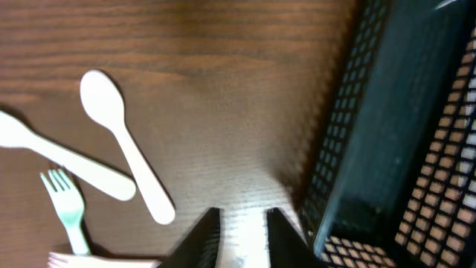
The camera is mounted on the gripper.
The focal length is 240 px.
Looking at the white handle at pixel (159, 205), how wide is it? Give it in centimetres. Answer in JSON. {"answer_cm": 1.8}
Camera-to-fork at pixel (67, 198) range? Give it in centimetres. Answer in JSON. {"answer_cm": 22.9}
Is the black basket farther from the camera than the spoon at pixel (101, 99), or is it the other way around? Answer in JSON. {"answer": "black basket"}
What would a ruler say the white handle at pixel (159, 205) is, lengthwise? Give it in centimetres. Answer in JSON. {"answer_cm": 10.5}
